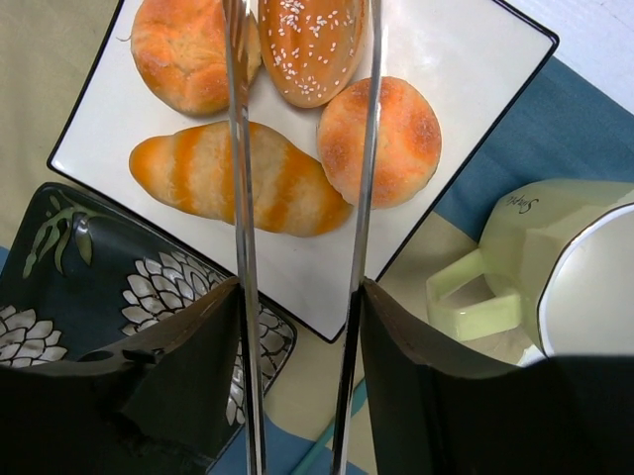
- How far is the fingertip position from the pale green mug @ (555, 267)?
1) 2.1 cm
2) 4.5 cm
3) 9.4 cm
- 3
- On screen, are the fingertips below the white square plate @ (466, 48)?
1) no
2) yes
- 2
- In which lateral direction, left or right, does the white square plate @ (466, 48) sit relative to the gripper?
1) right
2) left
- 1
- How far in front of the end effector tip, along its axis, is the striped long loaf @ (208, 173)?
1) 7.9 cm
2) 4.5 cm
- 1
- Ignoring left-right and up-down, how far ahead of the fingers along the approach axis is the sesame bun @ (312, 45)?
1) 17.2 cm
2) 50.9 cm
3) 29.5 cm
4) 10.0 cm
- 4
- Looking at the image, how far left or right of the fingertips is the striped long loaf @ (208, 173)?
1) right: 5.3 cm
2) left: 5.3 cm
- 2
